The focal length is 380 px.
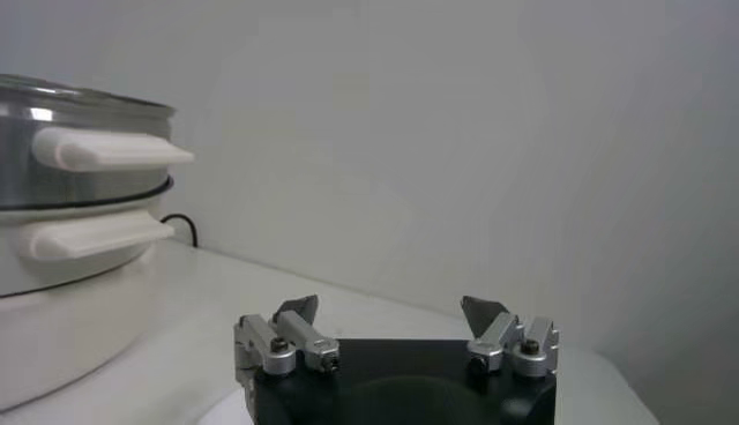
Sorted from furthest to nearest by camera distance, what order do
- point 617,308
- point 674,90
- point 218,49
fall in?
1. point 218,49
2. point 617,308
3. point 674,90

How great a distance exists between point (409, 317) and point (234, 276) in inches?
10.07

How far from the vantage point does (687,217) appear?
0.464 meters

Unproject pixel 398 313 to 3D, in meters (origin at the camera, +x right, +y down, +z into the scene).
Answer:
(0.035, 0.139, 0.531)

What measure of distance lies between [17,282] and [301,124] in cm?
37.8

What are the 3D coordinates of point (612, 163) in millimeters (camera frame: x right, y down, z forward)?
(300, -64, 471)

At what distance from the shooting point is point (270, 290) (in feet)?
1.721

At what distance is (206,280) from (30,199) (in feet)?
1.003

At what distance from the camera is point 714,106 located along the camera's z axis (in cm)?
43.9

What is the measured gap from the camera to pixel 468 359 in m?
0.154

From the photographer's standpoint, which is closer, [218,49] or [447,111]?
[447,111]

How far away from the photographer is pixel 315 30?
52.8 centimetres

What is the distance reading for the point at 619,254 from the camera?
48.9cm

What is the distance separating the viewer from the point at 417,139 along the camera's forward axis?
1.703 feet

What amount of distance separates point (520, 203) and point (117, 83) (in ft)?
2.139

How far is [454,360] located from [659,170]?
0.459 metres

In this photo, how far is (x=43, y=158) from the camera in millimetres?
223

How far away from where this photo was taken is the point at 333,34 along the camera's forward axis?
523 mm

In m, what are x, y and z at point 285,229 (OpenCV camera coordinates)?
(-0.136, 0.023, 0.585)

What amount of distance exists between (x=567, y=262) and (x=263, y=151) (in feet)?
1.507

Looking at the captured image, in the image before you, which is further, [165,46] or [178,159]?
[165,46]

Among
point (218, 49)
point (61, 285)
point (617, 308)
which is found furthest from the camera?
point (218, 49)

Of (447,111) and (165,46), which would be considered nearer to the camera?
(447,111)
